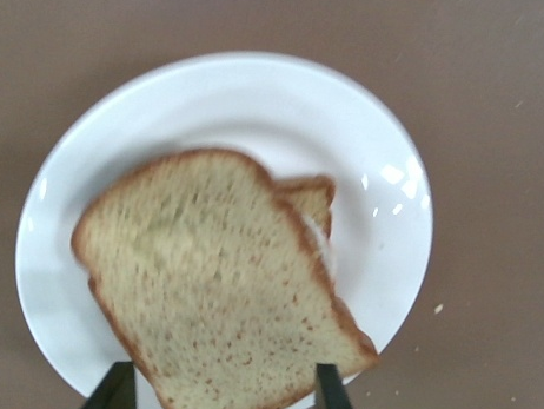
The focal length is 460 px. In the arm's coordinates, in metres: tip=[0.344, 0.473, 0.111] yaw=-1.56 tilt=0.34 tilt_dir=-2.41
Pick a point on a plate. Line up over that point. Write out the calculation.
Plate: at (233, 101)
Going straight down, the gripper lands at: (205, 299)
Offset right in the image ≈ 0.022 m
Offset up in the image ≈ 0.089 m
Image right, in the arm's axes = (cos(yaw), sin(yaw)) = (cos(-1.56), sin(-1.56)) = (0.011, -1.000)
Image up, in the arm's axes = (-sin(yaw), cos(yaw)) = (1.000, 0.011)
Move = offset right × image right + offset up × image up = 0.022 × (0.011, -1.000) + 0.089 × (1.000, 0.011) = (0.089, -0.021) m
Goal = tip + move = (0.344, 0.473) + (0.089, -0.021) = (0.433, 0.452) m
Distance to move = √(0.089² + (-0.021)²) = 0.091 m
Lined up before moving (within 0.02 m)? 0.091 ≥ 0.02, so no
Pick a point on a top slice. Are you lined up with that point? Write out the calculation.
Top slice: at (221, 301)
Going straight down, the gripper lands at: (205, 299)
Offset right in the image ≈ 0.007 m
Offset up in the image ≈ -0.001 m
Image right, in the arm's axes = (cos(yaw), sin(yaw)) = (cos(-1.56), sin(-1.56)) = (0.011, -1.000)
Image up, in the arm's axes = (-sin(yaw), cos(yaw)) = (1.000, 0.011)
Move = offset right × image right + offset up × image up = 0.007 × (0.011, -1.000) + (-0.001) × (1.000, 0.011) = (-0.001, -0.007) m
Goal = tip + move = (0.344, 0.473) + (-0.001, -0.007) = (0.343, 0.466) m
Distance to move = √((-0.001)² + (-0.007)²) = 0.007 m
Lined up (within 0.02 m)? 0.007 < 0.02, so yes
